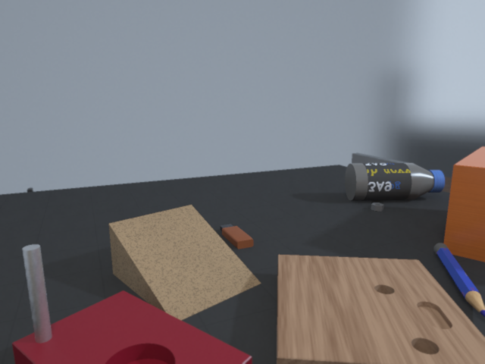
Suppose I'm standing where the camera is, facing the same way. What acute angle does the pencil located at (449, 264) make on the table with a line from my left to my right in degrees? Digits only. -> 76
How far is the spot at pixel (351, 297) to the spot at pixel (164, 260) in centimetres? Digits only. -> 13
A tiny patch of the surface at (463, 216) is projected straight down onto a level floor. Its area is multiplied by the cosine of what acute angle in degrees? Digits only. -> 90
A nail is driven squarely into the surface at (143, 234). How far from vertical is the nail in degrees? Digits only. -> 25
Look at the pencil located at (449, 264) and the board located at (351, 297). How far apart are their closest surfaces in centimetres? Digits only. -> 2
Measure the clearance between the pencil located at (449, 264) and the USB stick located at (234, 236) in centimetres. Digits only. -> 16
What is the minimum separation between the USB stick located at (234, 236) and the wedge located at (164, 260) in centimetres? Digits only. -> 3
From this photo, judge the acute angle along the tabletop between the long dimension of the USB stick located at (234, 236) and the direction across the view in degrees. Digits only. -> 66
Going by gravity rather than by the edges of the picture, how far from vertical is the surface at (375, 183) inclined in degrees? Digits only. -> 7
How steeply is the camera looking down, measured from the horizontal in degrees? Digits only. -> 13
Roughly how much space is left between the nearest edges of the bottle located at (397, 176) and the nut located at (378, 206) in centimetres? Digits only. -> 2
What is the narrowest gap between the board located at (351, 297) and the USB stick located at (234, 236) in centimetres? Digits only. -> 6
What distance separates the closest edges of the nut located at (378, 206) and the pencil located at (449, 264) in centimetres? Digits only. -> 12
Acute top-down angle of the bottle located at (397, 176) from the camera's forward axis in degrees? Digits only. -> 89
